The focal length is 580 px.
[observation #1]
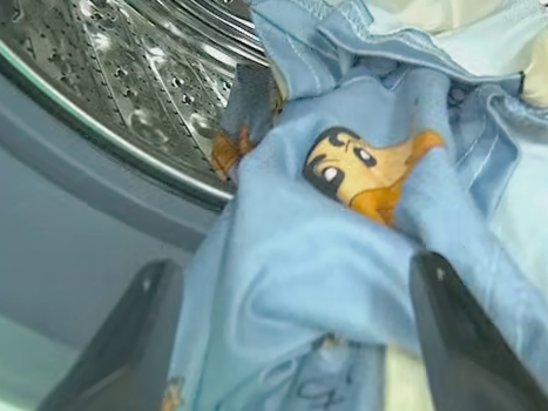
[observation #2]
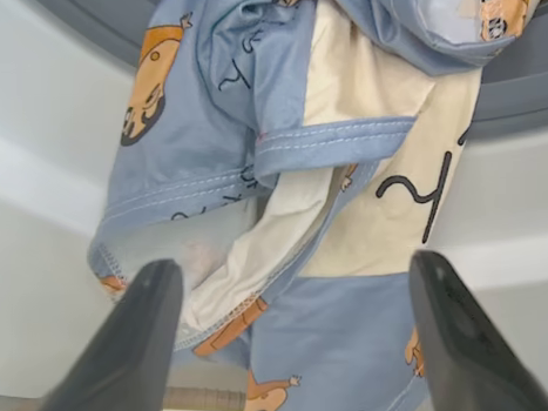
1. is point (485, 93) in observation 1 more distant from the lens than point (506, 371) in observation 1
Yes.
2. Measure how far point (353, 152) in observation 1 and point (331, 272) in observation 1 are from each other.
1.8 inches.
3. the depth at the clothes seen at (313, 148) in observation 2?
6.6 inches.
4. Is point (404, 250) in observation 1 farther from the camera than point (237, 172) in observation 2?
No.
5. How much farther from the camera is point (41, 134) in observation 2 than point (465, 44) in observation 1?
1.8 inches.
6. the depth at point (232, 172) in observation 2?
7.5 inches.
